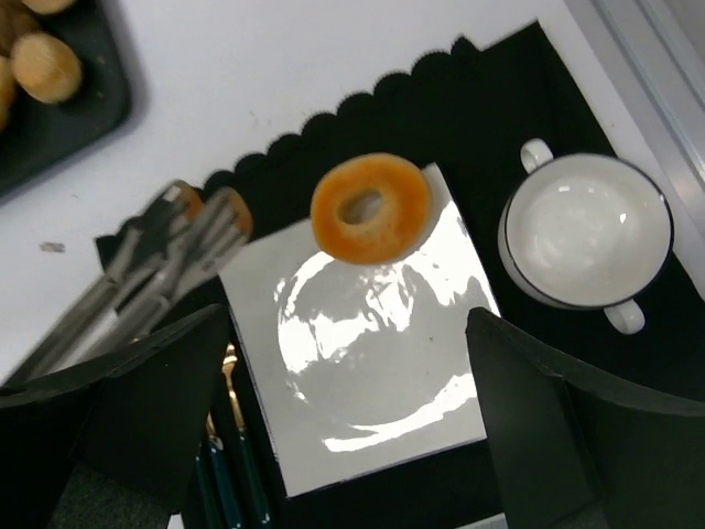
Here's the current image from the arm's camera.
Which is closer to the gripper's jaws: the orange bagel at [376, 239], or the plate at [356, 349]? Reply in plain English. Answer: The fingertips lie closer to one of the orange bagel at [376, 239] and the plate at [356, 349]: the orange bagel.
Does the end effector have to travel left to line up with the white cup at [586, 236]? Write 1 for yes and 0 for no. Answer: 0
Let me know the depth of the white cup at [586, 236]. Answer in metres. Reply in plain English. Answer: Relative to the camera, the white cup at [586, 236] sits at a depth of 0.316 m.
